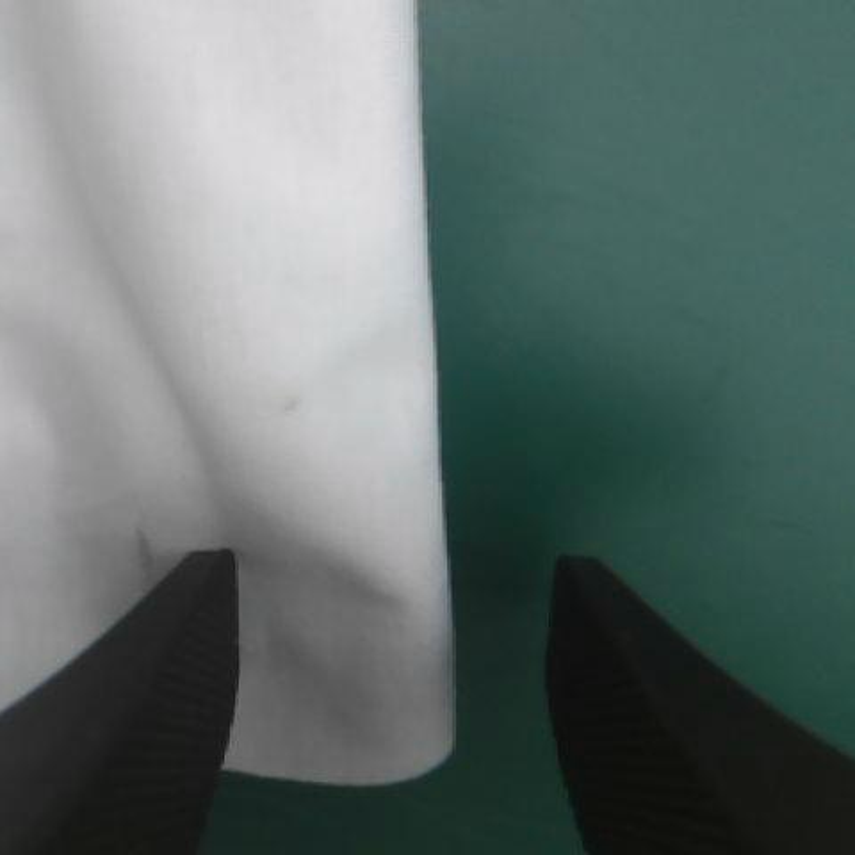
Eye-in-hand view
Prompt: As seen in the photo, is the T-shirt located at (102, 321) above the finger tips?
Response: yep

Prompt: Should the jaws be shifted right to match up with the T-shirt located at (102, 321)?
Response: nope

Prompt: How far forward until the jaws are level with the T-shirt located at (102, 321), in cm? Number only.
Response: 1.7

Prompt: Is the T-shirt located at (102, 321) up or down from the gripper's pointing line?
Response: up

